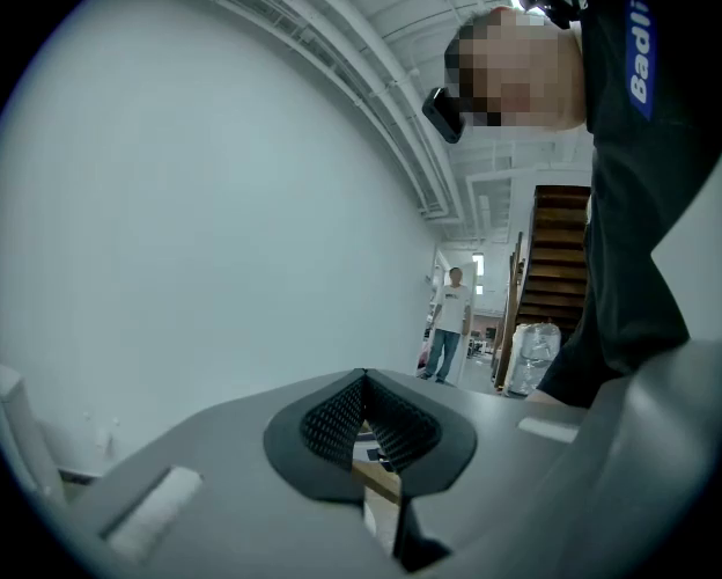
Input: Does the camera see pixel (x=441, y=191) from a shorter distance than pixel (x=312, y=367)?
A. No
B. Yes
Output: A
Input: what is distance between pixel (x=321, y=330) and pixel (x=441, y=191)
A. 14.89 m
B. 7.14 m
C. 1.64 m
D. 3.43 m
Output: C
Input: camera to pixel (x=505, y=193) distance pls
A. 4.75 m
B. 1.50 m
C. 2.67 m
D. 0.84 m
Output: B
Input: Looking at this photo, is pixel (x=487, y=269) or pixel (x=321, y=330) farther from where the picture was taken?
A. pixel (x=321, y=330)
B. pixel (x=487, y=269)
Output: B
Input: is pixel (x=468, y=165) nearer to camera compared to pixel (x=250, y=143)
A. No
B. Yes
Output: A
